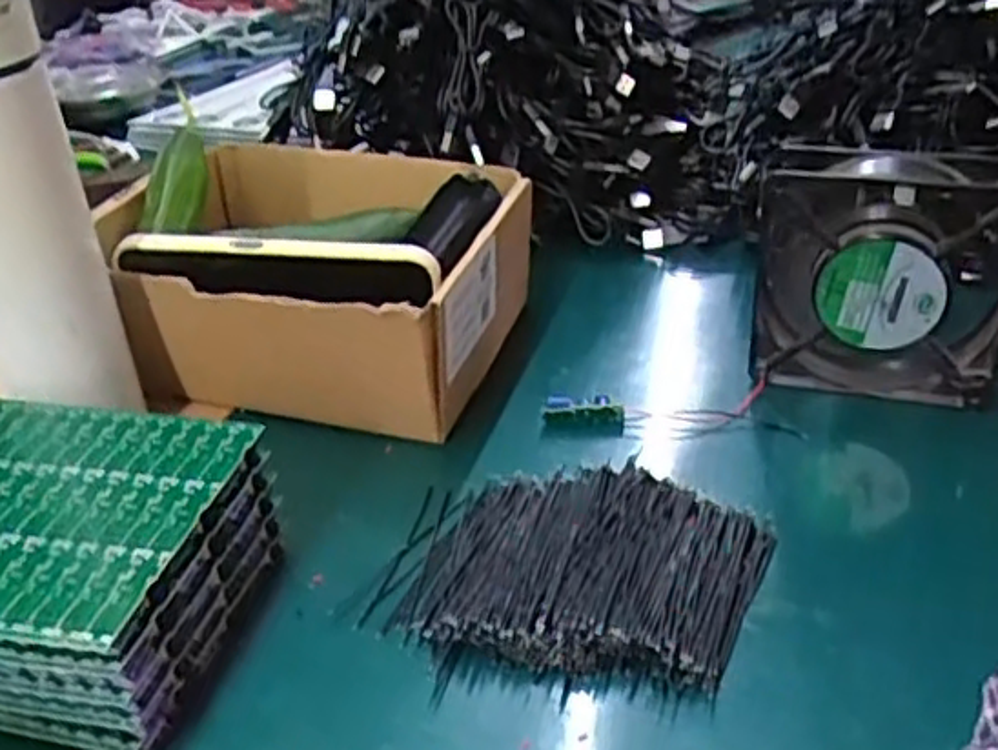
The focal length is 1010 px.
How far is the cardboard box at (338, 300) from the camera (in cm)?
58.2
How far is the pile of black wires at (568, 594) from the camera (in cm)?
42.4
